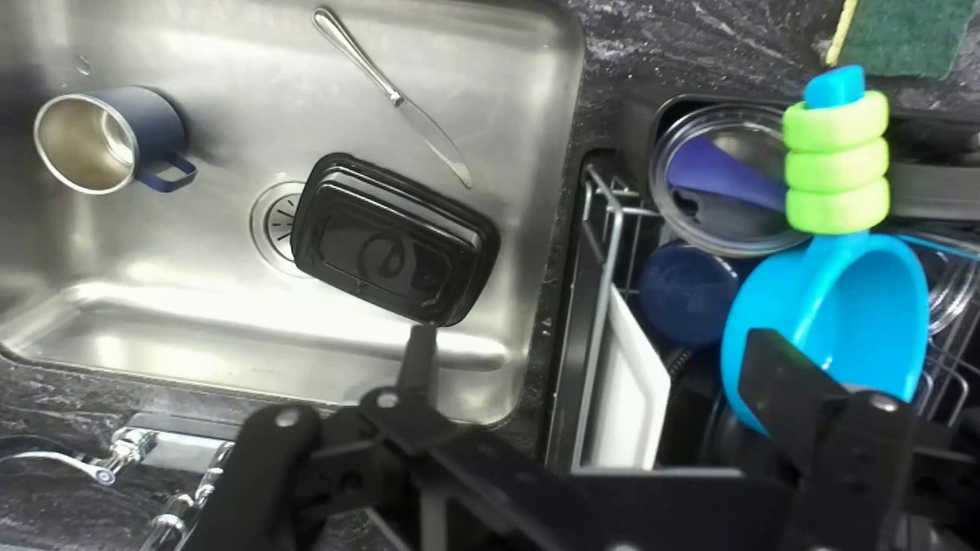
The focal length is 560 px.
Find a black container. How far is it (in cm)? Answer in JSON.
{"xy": [390, 241], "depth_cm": 59.1}
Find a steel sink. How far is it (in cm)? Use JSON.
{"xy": [215, 54], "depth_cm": 55.7}
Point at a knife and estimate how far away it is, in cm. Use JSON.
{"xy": [395, 96], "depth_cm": 56.3}
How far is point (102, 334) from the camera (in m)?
0.614
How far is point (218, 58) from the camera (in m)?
0.558
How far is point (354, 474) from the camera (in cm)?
11.3
